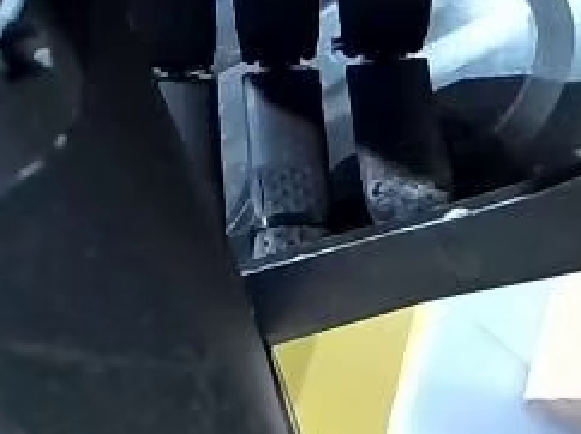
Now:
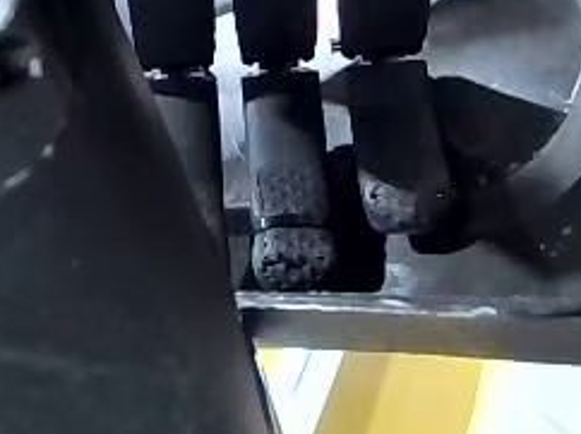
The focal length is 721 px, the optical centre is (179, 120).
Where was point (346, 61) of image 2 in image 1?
moved
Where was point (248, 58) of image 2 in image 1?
moved
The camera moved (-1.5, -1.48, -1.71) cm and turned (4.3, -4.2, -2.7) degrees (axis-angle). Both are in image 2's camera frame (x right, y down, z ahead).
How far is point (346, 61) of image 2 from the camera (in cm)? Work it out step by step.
Match in image 1: it moved, so can't triangulate
Depth by eye: about 13.2 cm
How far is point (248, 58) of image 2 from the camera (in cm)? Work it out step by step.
Match in image 1: it moved, so can't triangulate
Depth by eye: about 13.3 cm
